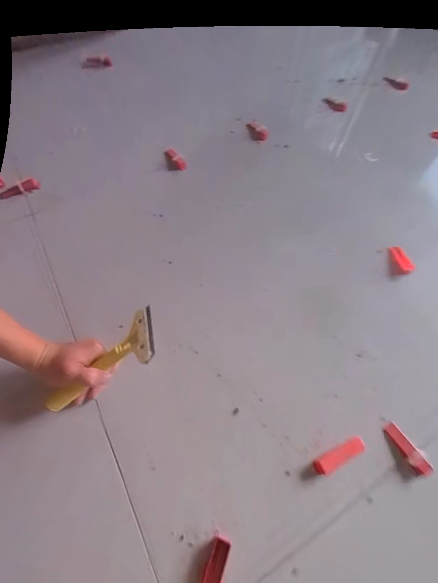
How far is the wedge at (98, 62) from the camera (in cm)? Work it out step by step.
Edge pixels: (81, 64), (111, 62)
Physical span ~ 9.4 cm
Span in the image = sqrt((111 - 81)**2 + (64 - 62)**2) = 30 px
Focal length ~ 270 px
Depth = focal length * physical span / span in the image = 270 * 9.4 / 30 = 84.6 cm
